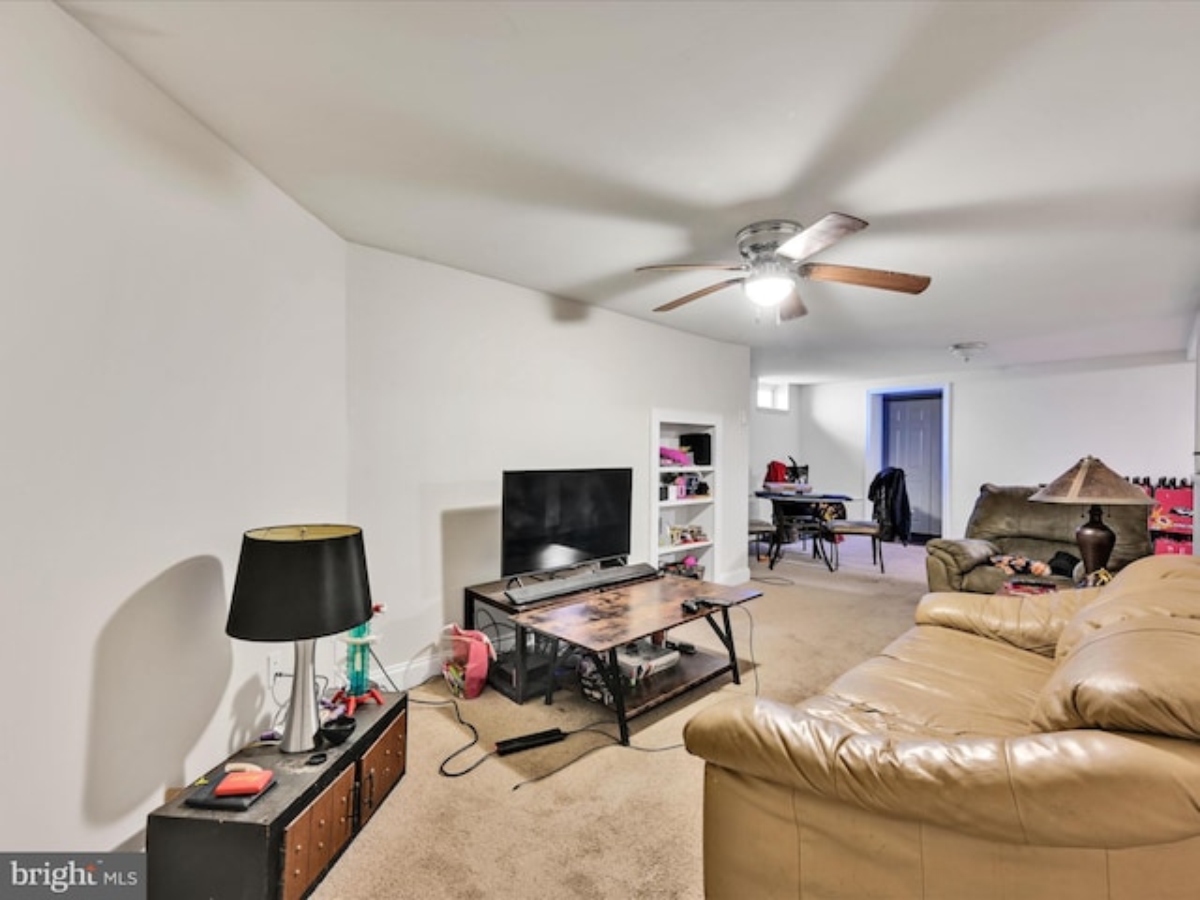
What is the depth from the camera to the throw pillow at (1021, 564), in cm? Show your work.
Edges: (992, 563), (1050, 567)
Actual span across the view ≈ 37.0 cm
Span in pixels = √((1050 - 992)² + (567 - 563)²) = 58 px
Focal length ≈ 530 px
Distance from the camera = focal length × actual span / span in pixels = 530 × 37.0 / 58 = 338.1 cm
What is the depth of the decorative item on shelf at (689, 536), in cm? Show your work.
Edges: (670, 537), (707, 533)
Actual span across the view ≈ 32.8 cm
Span in pixels = √((707 - 670)² + (537 - 533)²) = 37 px
Distance from the camera = focal length × actual span / span in pixels = 530 × 32.8 / 37 = 469.8 cm
